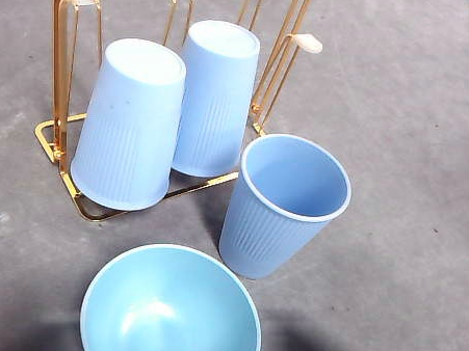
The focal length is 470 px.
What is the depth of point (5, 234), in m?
0.389
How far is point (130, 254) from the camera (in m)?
0.332
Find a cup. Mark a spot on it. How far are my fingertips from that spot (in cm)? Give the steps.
Where the fingertips would meet: pixel (175, 326), depth ~ 12.3 cm
Cup: pixel (285, 213), depth ~ 32.2 cm
Ahead = object depth - fingertip depth = 32.2 - 12.3 = 19.9 cm
Right of the fingertips ~ 7.6 cm
Down from the fingertips ~ -3.0 cm
Total distance = sqrt(ahead**2 + right**2 + down**2) = sqrt(19.9**2 + 7.6**2 + (-3.0)**2) = 21.5 cm
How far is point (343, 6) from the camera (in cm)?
76.9
